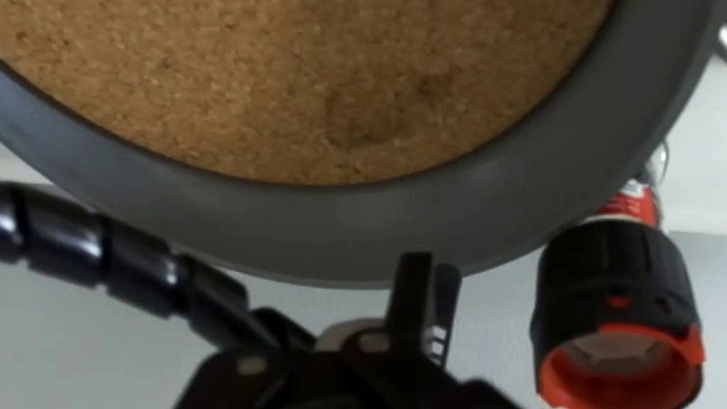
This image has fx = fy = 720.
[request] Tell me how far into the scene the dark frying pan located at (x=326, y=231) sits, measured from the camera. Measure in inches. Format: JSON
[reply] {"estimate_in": 9.2}
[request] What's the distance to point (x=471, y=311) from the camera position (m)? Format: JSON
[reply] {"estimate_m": 0.305}
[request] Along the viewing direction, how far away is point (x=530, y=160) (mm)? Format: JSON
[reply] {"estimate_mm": 199}
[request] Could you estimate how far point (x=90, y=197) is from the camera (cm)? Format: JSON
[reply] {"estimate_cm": 22.9}
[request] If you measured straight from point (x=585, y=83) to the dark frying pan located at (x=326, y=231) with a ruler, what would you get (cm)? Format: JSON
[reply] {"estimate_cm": 9.6}
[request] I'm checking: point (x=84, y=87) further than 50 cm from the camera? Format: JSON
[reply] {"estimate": false}
